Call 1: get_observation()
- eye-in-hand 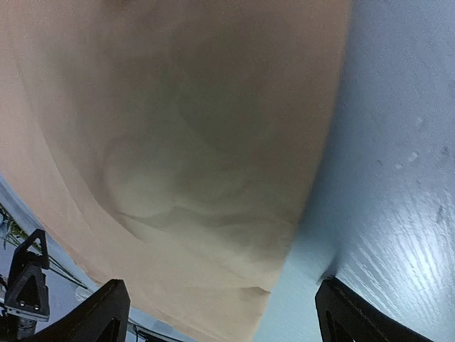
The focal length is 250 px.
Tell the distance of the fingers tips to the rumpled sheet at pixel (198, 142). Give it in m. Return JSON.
{"answer_m": 0.064}
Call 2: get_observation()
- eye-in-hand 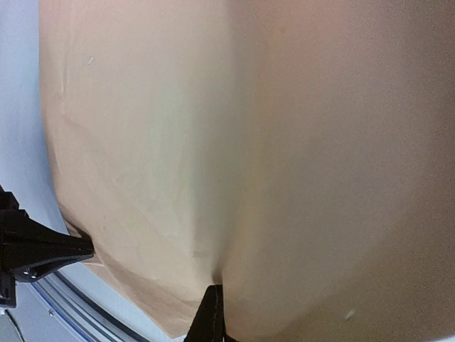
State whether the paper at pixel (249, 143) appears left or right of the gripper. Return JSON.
{"answer": "right"}
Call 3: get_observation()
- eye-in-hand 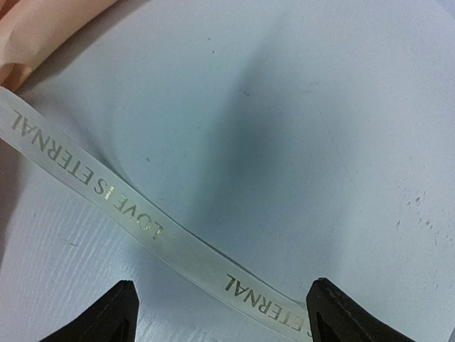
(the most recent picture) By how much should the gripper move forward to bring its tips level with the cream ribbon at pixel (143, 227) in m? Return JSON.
{"answer_m": 0.049}
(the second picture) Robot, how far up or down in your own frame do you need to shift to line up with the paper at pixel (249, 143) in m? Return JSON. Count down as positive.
{"down_m": -0.041}
